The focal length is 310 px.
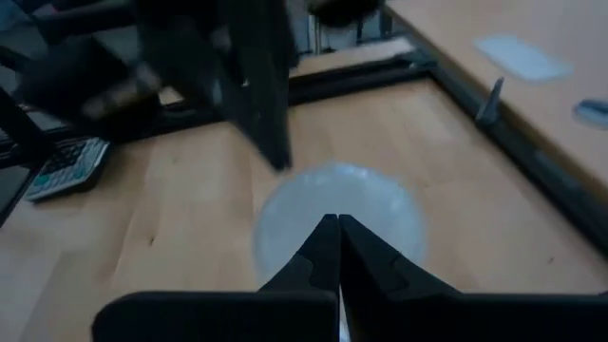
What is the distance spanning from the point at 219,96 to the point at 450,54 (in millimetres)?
599

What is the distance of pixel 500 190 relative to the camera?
0.368 metres

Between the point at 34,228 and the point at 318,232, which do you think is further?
the point at 34,228

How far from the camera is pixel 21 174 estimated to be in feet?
1.729

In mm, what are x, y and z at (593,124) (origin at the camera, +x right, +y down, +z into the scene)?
(389, -66, 419)

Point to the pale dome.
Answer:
(381,214)

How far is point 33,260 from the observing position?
1.286 ft

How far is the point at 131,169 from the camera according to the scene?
496 millimetres

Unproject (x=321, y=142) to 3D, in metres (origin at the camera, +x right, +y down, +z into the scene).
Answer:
(0.021, -0.047, 0.476)

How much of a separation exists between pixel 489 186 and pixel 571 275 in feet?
0.393

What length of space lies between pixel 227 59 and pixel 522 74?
56.5cm

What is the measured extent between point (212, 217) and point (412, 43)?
0.538 meters

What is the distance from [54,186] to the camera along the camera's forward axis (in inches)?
18.29

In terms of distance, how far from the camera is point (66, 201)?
46.2 cm

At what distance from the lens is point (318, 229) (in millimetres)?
93

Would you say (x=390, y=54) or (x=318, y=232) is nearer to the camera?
(x=318, y=232)

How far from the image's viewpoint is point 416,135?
0.458 m

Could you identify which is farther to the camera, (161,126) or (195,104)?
(161,126)
